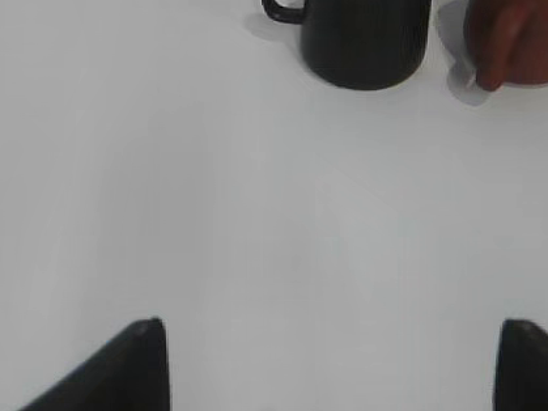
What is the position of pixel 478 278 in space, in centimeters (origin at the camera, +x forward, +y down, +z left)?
(33.6, 3.9, -10.8)

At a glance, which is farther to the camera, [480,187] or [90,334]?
[480,187]

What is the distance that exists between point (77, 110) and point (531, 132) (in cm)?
29.5

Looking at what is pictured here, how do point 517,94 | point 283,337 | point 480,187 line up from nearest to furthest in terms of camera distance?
1. point 283,337
2. point 480,187
3. point 517,94

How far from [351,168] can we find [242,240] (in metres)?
0.084

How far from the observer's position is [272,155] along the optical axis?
0.398m

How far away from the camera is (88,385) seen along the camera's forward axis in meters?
0.094

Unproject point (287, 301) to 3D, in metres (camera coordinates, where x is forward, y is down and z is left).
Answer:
(0.330, 0.049, -0.007)

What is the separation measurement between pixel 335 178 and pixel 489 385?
0.147 m

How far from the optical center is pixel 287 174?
388 mm

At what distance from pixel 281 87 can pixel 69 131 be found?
14.0cm

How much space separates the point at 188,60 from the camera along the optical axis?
0.461m

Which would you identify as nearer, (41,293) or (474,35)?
(41,293)

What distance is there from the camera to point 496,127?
0.411 metres

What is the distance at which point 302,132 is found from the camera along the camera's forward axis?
411mm

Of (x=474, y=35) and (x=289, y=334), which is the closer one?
(x=289, y=334)

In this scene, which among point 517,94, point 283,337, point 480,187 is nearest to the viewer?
point 283,337

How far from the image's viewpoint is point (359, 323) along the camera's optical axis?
32.1cm

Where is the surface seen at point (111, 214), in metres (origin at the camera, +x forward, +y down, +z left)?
(0.370, 0.005, 0.091)

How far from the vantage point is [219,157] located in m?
0.398

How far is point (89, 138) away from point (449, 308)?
9.50 inches

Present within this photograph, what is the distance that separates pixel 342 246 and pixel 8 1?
340 millimetres

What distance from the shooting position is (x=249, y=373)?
12.04 inches
